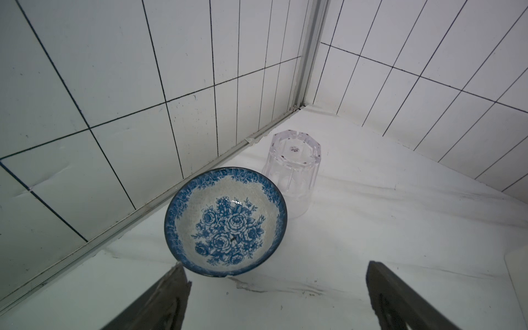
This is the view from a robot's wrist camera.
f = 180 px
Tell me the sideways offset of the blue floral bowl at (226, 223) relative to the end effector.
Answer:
left 5.8 centimeters
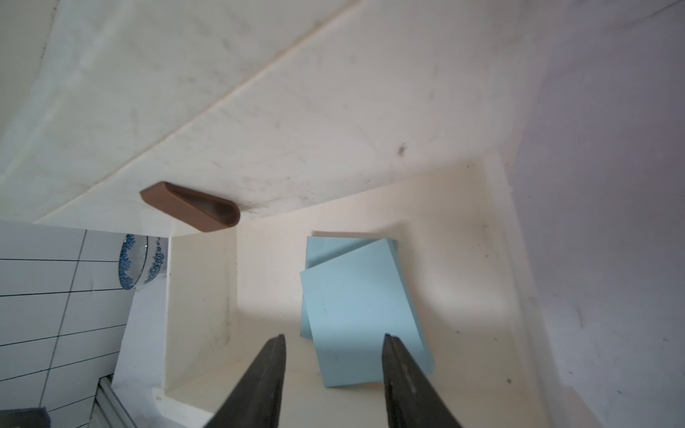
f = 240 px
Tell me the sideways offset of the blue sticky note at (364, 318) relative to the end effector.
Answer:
right 2.0 centimeters
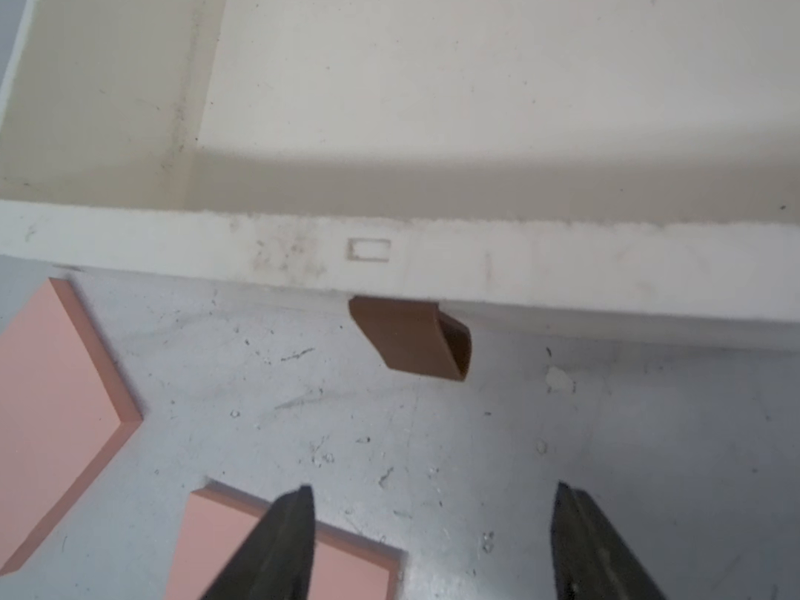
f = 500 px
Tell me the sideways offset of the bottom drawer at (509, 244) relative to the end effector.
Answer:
right 1.3 centimeters
